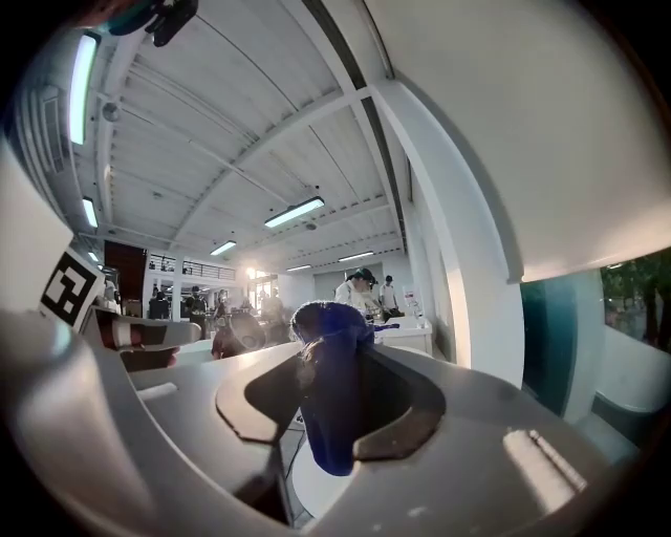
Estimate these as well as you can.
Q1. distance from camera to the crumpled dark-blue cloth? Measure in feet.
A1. Approximately 0.3 ft

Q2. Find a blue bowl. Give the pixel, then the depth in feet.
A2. Not in view

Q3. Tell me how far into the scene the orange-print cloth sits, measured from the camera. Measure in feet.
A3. No orange-print cloth in this image

